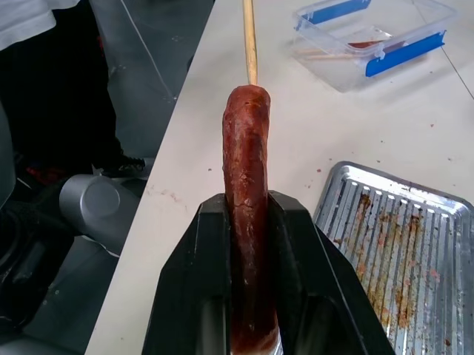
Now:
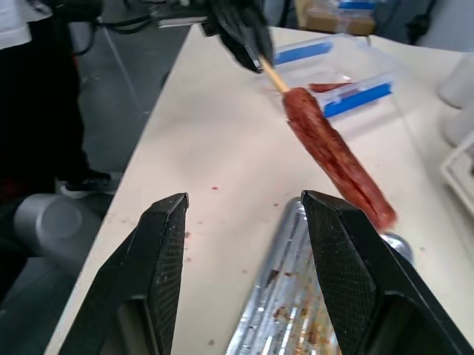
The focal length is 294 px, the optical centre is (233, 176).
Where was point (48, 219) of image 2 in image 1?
[90, 198]
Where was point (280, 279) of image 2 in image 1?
hidden
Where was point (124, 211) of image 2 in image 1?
[163, 183]
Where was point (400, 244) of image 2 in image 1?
[462, 206]
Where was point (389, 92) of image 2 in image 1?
[441, 43]
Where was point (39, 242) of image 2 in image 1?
[83, 220]
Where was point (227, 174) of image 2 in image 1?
hidden
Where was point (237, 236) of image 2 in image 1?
hidden
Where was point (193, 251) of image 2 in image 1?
hidden
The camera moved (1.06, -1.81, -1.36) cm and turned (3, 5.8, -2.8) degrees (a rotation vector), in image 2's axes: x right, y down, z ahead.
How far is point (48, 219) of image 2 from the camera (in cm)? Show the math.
Match in image 1: (90, 198)
Lens distortion: small
With the camera's turn undone = (90, 198) rotated by (-3, -5.8, 2.8) degrees = (49, 207)
Disparity in y = 207 - 219 = -12 px
Pixels from centre = 207 - 176 = 31 px
Depth = (focal length * move down - pixels from centre * move ahead) / disparity = (294 * (-1.81) - 31 * (-1.36)) / (-12) = (-532.14 - (-42.16)) / (-12) = -489.98 / (-12) = 40.8 cm
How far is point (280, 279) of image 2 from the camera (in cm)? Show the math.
Match in image 1: hidden, so can't triangulate
Depth by eye: about 27.3 cm
